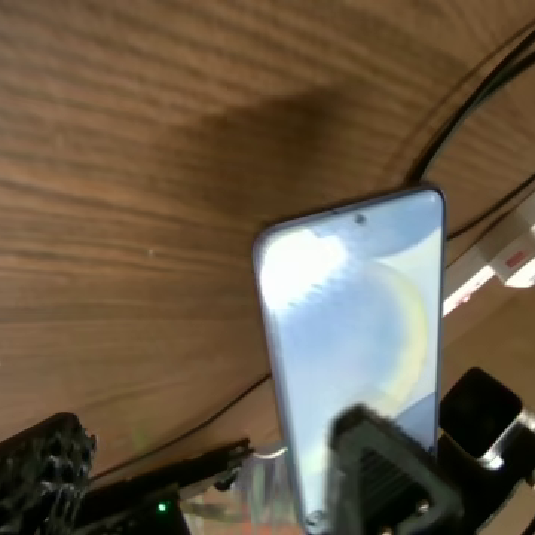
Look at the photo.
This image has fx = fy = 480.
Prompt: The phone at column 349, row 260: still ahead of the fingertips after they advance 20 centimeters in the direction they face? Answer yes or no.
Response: no

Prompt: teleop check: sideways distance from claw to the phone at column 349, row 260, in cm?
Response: right: 1.0 centimeters

